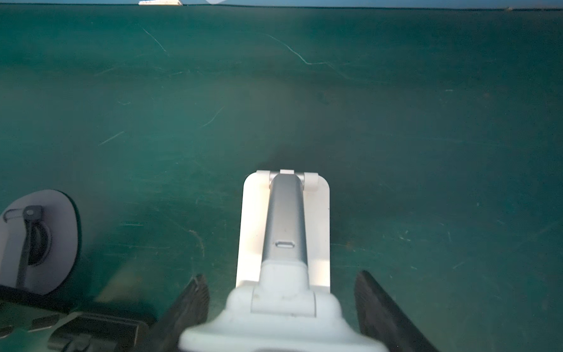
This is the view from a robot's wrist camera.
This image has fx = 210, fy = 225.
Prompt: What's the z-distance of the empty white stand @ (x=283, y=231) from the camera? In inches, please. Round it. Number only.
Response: 4

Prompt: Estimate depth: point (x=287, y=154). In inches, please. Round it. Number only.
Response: 7

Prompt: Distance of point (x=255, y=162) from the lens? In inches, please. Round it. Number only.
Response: 7

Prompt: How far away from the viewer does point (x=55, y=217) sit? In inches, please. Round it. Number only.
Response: 7

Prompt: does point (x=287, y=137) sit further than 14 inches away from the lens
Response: no

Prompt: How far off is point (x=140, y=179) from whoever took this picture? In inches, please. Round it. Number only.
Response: 7

